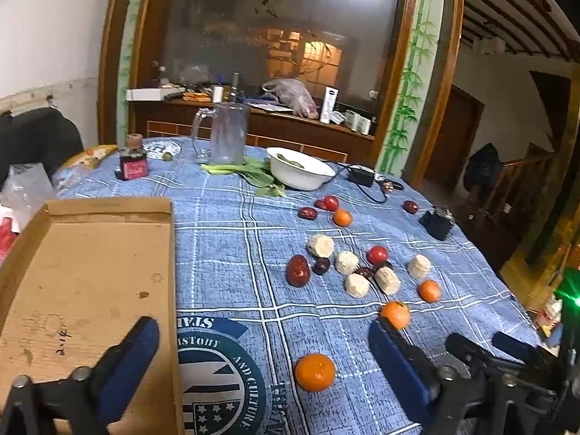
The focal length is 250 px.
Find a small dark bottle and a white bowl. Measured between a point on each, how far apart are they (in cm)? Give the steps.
Small dark bottle: pixel (133, 161), depth: about 41.6 cm
White bowl: pixel (300, 170), depth: about 45.2 cm
Difference across the image: about 31.7 cm
Depth difference = 45.2 - 41.6 = 3.6 cm
Distance = sqrt(difference across the image^2 + depth difference^2) = sqrt(31.7^2 + 3.6^2) = 31.9 cm
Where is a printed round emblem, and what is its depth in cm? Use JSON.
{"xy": [220, 384], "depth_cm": 18.1}
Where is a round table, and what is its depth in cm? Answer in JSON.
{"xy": [224, 231], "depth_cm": 35.1}
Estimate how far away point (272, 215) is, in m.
0.412
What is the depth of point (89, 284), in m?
0.223
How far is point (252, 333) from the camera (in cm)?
22.6
